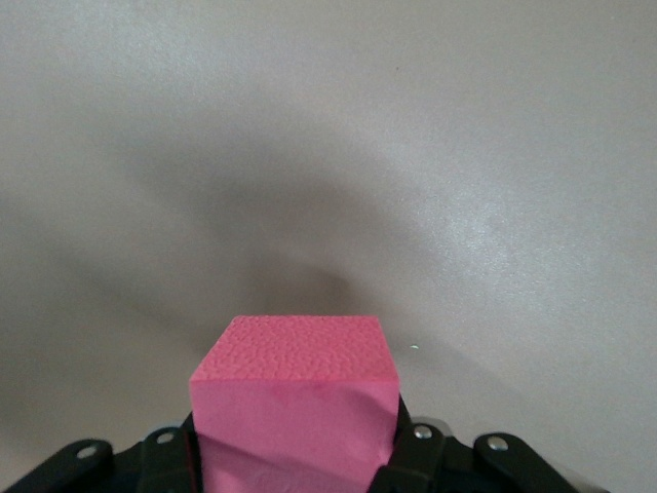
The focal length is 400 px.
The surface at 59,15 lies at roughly 9 inches from the camera.
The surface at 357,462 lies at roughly 5 inches from the camera.
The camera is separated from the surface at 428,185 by 8 inches.
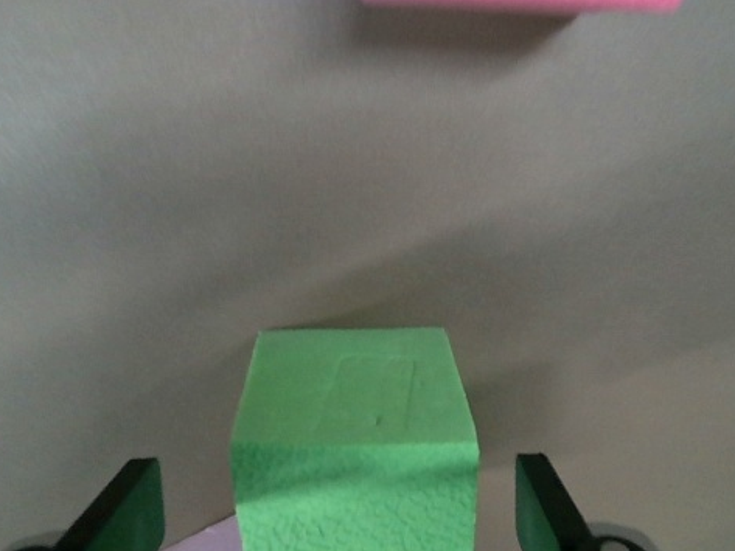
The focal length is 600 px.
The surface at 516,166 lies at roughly 7 inches from the camera.
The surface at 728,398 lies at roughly 8 inches from the camera.
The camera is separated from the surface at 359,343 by 7 inches.
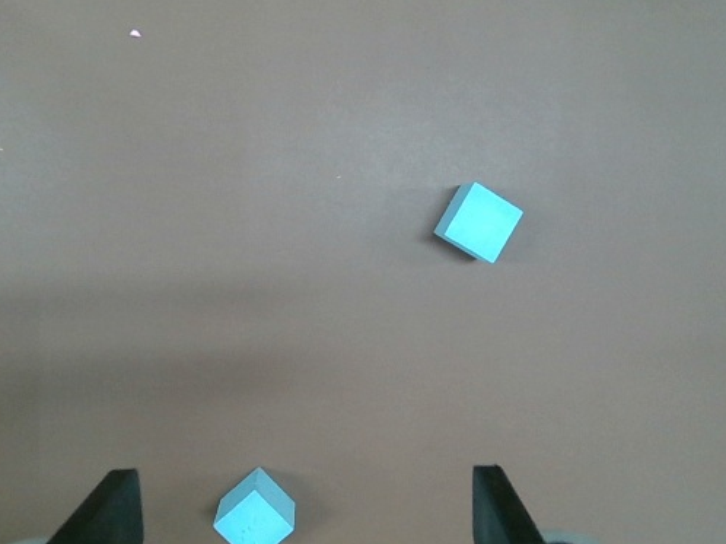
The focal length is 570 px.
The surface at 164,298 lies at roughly 24 inches from the camera.
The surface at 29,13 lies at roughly 22 inches from the camera.
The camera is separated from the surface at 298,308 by 24 inches.
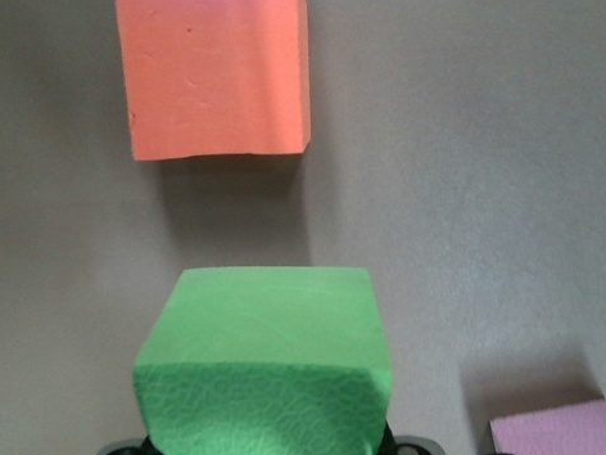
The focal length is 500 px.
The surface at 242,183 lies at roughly 9 inches from the camera.
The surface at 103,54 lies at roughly 9 inches from the camera.
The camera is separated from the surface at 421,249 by 9 inches.
